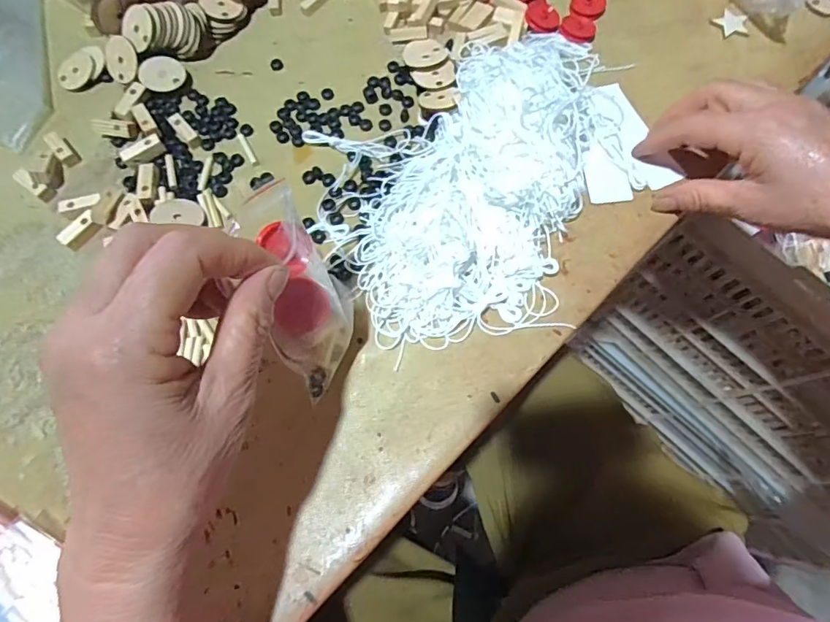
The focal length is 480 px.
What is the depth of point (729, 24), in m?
0.384
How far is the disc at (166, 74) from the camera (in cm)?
37.9
